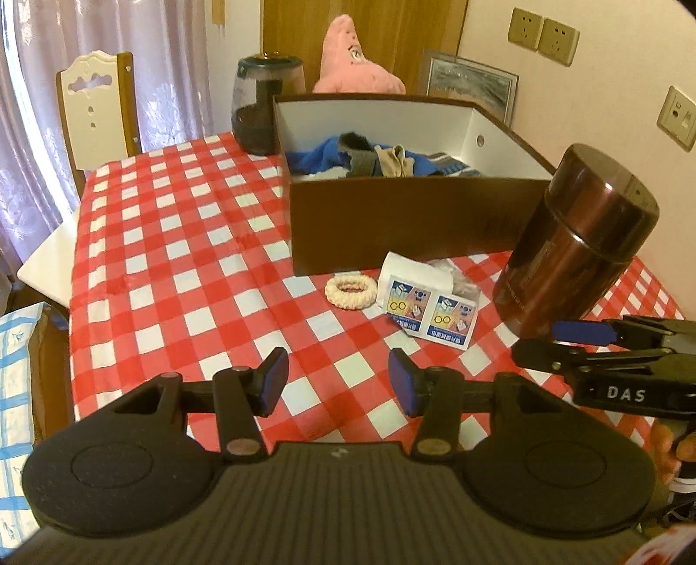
To get to the cream hair scrunchie, what vertical direction in the photo does the beige cloth located at column 395, row 163 need to move in?
=> down
Is the fuzzy pink plush located up or down from the beige cloth located at column 395, row 163, as seen in the picture?
=> up
Within the camera frame, is the fuzzy pink plush situated up or down from the red checked cloth located at column 185, row 281?
=> up
Does the brown box located at column 344, row 224 appear to the left or to the right of the red checked cloth located at column 185, row 281 in the frame?
=> right
The beige cloth located at column 395, row 163 stays put; if you carried the red checked cloth located at column 185, row 281 there, would you move it right or left across the image?
=> right
To put the brown box located at column 344, row 224 at the fuzzy pink plush, which way in the frame must it move? Answer with up or down.
=> up
Moving the red checked cloth located at column 185, row 281 toward the fuzzy pink plush: is that a move to the left or to the right in this view?
=> right
